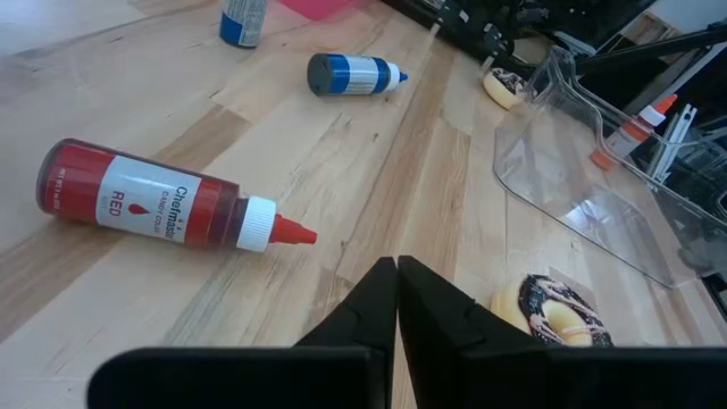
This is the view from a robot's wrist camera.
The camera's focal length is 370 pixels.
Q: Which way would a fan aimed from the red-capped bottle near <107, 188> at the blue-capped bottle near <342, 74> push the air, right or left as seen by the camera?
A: Right.
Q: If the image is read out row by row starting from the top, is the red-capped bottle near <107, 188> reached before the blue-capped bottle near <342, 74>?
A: No.
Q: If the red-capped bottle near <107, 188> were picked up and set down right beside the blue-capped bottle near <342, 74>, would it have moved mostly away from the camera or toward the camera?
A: Away from the camera.
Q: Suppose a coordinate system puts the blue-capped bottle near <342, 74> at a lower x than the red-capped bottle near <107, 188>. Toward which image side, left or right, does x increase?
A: Left.
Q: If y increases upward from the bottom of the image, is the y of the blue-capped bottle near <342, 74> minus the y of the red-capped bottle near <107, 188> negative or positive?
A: Positive.
